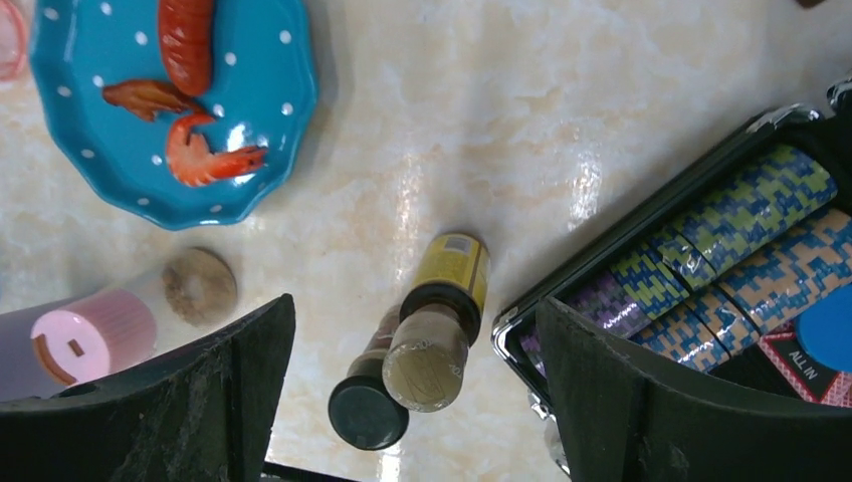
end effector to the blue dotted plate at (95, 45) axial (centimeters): 20.8
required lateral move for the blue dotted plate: left
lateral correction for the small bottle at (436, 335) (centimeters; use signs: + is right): +0.8
